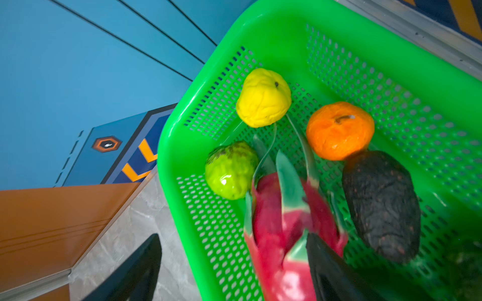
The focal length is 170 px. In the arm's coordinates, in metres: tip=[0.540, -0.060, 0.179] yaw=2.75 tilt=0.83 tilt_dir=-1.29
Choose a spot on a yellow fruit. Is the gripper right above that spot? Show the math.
Yellow fruit: at (263, 103)
Going straight down, the gripper lands at: (276, 216)
Error right in the image ≈ -0.021 m
Error up in the image ≈ 0.112 m
Image right, in the arm's axes = (cos(yaw), sin(yaw)) = (cos(2.75), sin(2.75)) = (-0.924, 0.382)
Image up, in the arm's axes = (-sin(yaw), cos(yaw)) = (-0.382, -0.924)
Move = error right × image right + error up × image up = -0.021 × (-0.924, 0.382) + 0.112 × (-0.382, -0.924) = (-0.023, -0.112) m
New position = tip + move = (0.540, -0.060) + (-0.023, -0.112) = (0.517, -0.172) m
Distance to move = √((-0.023)² + (-0.112)²) = 0.114 m
Lined up (within 0.02 m)? 0.114 ≥ 0.02, so no
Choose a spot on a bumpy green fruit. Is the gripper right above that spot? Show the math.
Bumpy green fruit: at (231, 162)
Going straight down, the gripper lands at: (276, 216)
Error right in the image ≈ -0.061 m
Error up in the image ≈ 0.047 m
Image right, in the arm's axes = (cos(yaw), sin(yaw)) = (cos(2.75), sin(2.75)) = (-0.924, 0.382)
Image up, in the arm's axes = (-sin(yaw), cos(yaw)) = (-0.382, -0.924)
Move = error right × image right + error up × image up = -0.061 × (-0.924, 0.382) + 0.047 × (-0.382, -0.924) = (0.038, -0.067) m
New position = tip + move = (0.540, -0.060) + (0.038, -0.067) = (0.578, -0.127) m
Distance to move = √(0.038² + (-0.067)²) = 0.077 m
Lined up (within 0.02 m)? 0.077 ≥ 0.02, so no
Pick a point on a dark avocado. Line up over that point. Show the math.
Dark avocado: at (384, 206)
Going straight down, the gripper lands at: (276, 216)
Error right in the image ≈ 0.079 m
Error up in the image ≈ 0.010 m
Image right, in the arm's axes = (cos(yaw), sin(yaw)) = (cos(2.75), sin(2.75)) = (-0.924, 0.382)
Image up, in the arm's axes = (-sin(yaw), cos(yaw)) = (-0.382, -0.924)
Move = error right × image right + error up × image up = 0.079 × (-0.924, 0.382) + 0.010 × (-0.382, -0.924) = (-0.077, 0.021) m
New position = tip + move = (0.540, -0.060) + (-0.077, 0.021) = (0.463, -0.039) m
Distance to move = √((-0.077)² + 0.021²) = 0.080 m
Lined up before moving (within 0.02 m)? 0.080 ≥ 0.02, so no
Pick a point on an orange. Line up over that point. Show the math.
Orange: at (340, 129)
Going straight down, the gripper lands at: (276, 216)
Error right in the image ≈ 0.054 m
Error up in the image ≈ 0.076 m
Image right, in the arm's axes = (cos(yaw), sin(yaw)) = (cos(2.75), sin(2.75)) = (-0.924, 0.382)
Image up, in the arm's axes = (-sin(yaw), cos(yaw)) = (-0.382, -0.924)
Move = error right × image right + error up × image up = 0.054 × (-0.924, 0.382) + 0.076 × (-0.382, -0.924) = (-0.079, -0.050) m
New position = tip + move = (0.540, -0.060) + (-0.079, -0.050) = (0.461, -0.110) m
Distance to move = √((-0.079)² + (-0.050)²) = 0.093 m
Lined up before moving (within 0.02 m)? 0.093 ≥ 0.02, so no
